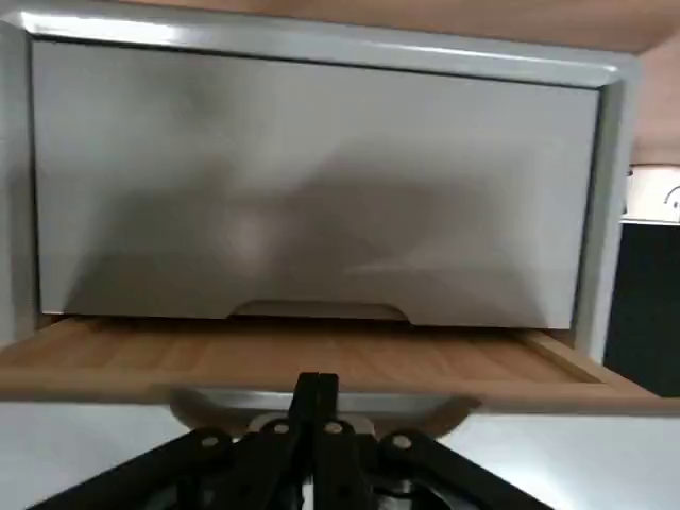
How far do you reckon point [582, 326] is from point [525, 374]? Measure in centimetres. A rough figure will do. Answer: Around 7cm.
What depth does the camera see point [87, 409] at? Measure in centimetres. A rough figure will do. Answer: Around 14cm.
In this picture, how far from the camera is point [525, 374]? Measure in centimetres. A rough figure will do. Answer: Around 21cm.
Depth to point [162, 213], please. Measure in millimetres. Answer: Around 224mm.
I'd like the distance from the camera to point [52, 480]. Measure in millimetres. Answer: Around 144mm.
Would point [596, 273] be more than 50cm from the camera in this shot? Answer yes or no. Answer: No.
